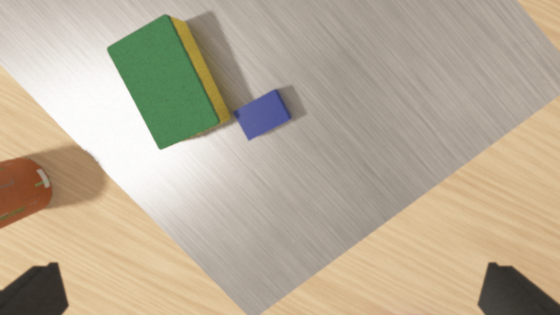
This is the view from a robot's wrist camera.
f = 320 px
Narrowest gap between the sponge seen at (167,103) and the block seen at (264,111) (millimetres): 10
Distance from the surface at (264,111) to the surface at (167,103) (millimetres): 97
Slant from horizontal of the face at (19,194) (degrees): 90
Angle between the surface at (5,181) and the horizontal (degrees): 90
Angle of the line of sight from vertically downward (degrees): 16
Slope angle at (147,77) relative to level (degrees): 0
